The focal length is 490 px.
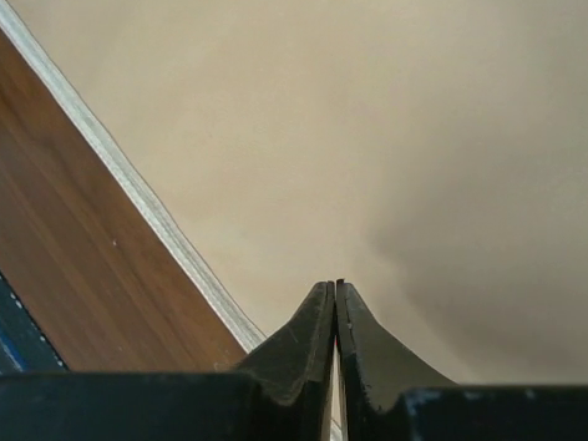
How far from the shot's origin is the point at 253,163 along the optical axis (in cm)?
18.7

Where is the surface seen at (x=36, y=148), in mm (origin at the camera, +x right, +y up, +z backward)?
(-141, 39, -282)

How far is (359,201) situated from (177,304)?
0.424 feet

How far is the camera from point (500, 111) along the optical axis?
0.127 meters

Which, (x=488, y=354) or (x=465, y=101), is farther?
(x=488, y=354)

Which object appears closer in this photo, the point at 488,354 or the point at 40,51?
the point at 488,354

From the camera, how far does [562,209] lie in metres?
0.125

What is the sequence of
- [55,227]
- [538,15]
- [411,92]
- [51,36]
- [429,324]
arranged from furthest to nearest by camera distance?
[55,227], [51,36], [429,324], [411,92], [538,15]

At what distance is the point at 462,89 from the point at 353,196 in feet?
0.167

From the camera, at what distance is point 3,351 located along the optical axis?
1.381ft

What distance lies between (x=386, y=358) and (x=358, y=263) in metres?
0.088

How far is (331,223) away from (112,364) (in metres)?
0.218

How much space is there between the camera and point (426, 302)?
0.527 feet

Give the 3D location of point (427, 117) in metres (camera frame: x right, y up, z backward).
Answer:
(0.039, 0.030, -0.140)

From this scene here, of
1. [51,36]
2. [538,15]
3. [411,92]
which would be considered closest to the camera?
[538,15]

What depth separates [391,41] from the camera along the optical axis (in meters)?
0.139

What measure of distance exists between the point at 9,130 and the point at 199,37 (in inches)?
6.73

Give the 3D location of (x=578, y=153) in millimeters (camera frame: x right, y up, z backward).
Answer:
(72, 17, -118)

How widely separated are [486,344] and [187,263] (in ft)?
0.458

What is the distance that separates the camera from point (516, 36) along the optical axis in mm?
119

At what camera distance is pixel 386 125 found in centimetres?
14.9

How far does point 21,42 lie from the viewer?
9.98 inches

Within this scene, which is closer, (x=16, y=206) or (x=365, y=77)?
(x=365, y=77)
